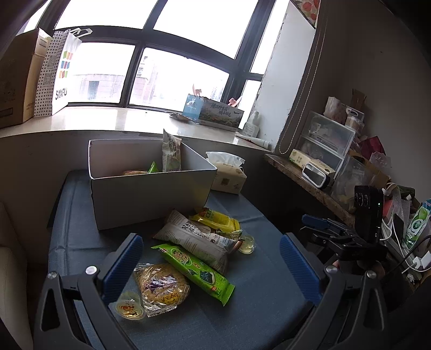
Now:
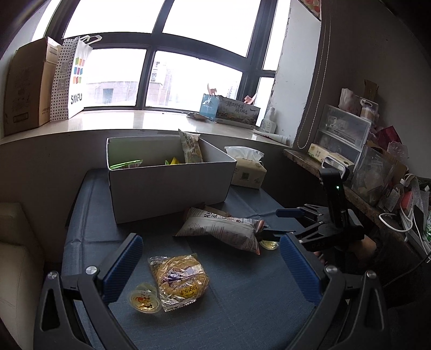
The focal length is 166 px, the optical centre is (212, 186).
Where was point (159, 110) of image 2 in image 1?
[143, 108]
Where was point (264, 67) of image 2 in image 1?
[252, 70]
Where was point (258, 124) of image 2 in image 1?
[240, 127]
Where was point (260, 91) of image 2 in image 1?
[245, 94]
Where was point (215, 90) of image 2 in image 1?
[199, 91]
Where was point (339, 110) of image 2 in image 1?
[324, 118]
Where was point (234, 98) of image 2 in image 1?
[218, 100]
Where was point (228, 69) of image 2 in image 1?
[215, 70]
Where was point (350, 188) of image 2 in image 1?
[329, 195]
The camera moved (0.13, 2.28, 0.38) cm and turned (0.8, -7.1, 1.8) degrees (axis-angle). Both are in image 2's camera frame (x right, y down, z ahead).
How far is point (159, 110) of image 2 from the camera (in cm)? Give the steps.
Same point in image 1: (143, 108)
Lens distortion: too large to triangulate
Depth by eye ≈ 93.5 cm
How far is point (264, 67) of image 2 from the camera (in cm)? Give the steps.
Same point in image 1: (252, 70)
Lens distortion: too large to triangulate
Depth by eye ≈ 95.4 cm
